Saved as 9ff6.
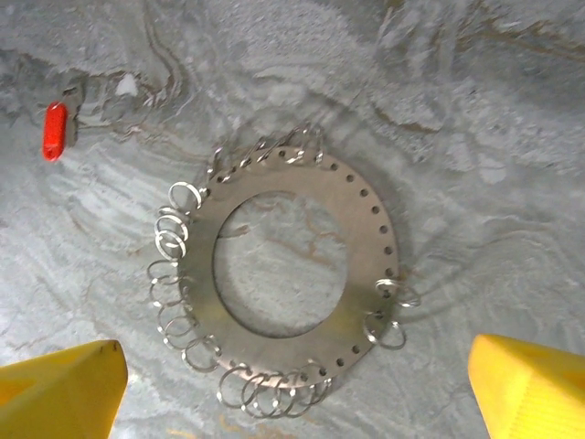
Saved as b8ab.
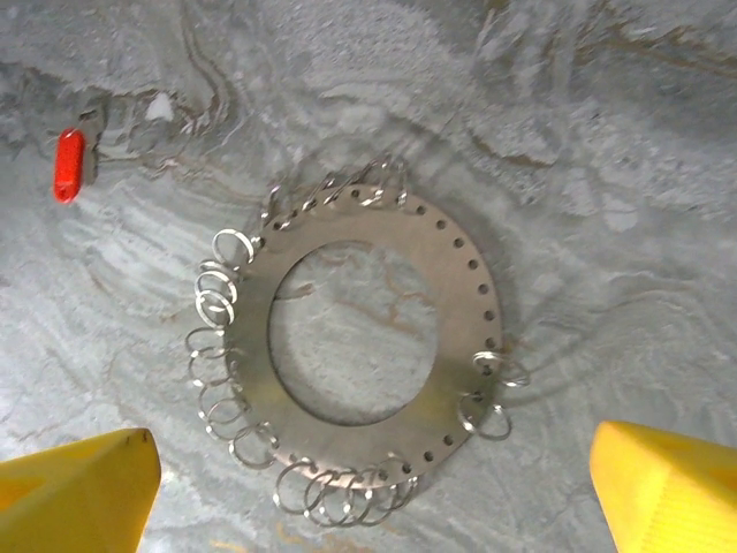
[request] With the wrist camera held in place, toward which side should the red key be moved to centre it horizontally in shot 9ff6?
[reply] right
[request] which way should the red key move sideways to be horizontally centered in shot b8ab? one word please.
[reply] right
